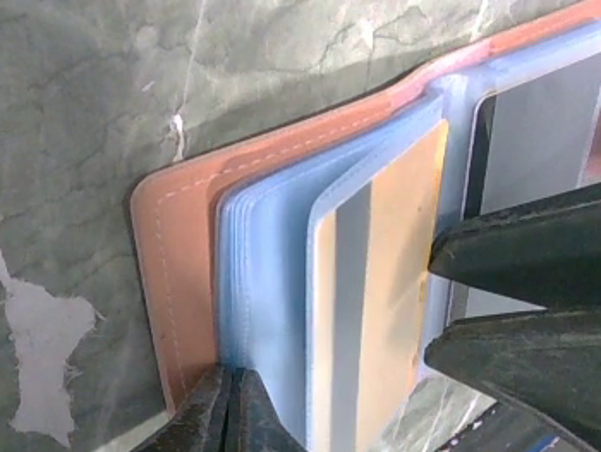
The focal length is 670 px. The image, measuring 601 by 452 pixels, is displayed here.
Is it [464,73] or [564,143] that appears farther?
[564,143]

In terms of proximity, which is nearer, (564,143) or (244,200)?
(244,200)

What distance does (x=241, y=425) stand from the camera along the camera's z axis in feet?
0.343

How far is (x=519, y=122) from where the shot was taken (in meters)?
0.175

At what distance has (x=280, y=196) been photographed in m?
0.125

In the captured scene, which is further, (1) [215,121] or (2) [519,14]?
(2) [519,14]

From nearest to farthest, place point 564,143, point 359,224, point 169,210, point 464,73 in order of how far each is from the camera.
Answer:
point 169,210, point 359,224, point 464,73, point 564,143

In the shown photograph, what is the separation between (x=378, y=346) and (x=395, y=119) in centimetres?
5.7

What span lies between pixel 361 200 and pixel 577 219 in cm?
5.8

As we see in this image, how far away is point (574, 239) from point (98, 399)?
0.117 m

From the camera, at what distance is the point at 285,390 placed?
0.147 m

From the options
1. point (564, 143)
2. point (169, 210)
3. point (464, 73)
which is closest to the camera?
point (169, 210)

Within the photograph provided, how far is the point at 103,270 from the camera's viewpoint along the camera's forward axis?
0.119 m

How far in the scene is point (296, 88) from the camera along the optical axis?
0.135 metres

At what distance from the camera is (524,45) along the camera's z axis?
7.00 inches

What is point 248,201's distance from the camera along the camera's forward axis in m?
0.121

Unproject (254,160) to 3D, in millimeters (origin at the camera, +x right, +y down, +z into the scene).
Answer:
(-9, -12, 128)

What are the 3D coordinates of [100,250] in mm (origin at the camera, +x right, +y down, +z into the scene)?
(-35, 4, 117)

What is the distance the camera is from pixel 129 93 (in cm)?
11.1

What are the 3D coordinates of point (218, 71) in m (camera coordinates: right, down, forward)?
(-0.014, -0.027, 0.121)

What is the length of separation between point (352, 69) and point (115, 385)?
0.081 m

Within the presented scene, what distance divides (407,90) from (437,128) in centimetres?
1.0
